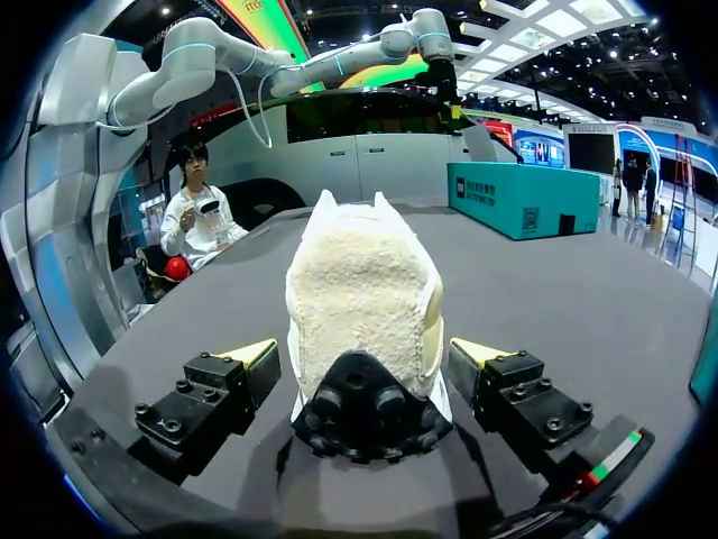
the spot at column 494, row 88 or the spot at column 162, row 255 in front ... spot at column 162, row 255
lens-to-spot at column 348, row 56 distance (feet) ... 1.7
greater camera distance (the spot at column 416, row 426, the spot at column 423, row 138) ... spot at column 423, row 138
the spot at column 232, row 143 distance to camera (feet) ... 7.5
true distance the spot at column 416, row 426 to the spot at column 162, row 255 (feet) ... 6.3
